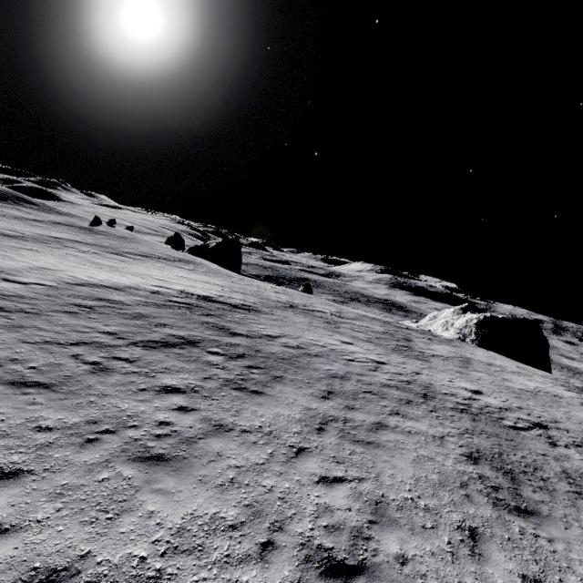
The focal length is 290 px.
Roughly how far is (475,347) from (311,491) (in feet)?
113

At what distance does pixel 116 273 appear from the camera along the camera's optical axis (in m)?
21.7

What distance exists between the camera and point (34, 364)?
8.12m

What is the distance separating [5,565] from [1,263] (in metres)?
18.6

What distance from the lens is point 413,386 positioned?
14.9 metres

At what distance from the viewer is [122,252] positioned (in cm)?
3238

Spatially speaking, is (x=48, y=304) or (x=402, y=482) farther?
(x=48, y=304)

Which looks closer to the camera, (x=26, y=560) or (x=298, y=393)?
(x=26, y=560)

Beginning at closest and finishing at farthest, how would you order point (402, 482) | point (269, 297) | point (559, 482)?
1. point (402, 482)
2. point (559, 482)
3. point (269, 297)

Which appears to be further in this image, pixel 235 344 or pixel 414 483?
pixel 235 344

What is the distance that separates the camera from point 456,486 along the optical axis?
7891mm

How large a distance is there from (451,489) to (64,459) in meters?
9.05

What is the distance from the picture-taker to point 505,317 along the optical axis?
131 ft

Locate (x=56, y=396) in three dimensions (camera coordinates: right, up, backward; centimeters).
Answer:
(-573, -257, -712)

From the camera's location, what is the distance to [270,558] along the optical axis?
4.73m

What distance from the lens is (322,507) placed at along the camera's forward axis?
237 inches

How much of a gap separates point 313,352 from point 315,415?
6.64 metres

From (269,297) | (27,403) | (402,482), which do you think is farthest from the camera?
(269,297)

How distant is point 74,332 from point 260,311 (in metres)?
13.2

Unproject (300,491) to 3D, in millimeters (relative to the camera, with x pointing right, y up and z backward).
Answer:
(187, -4311, -6285)

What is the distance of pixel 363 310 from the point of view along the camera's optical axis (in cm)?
7581

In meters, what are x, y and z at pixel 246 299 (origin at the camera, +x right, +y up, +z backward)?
(-3.95, -0.68, -25.55)

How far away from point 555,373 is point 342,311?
69029 millimetres
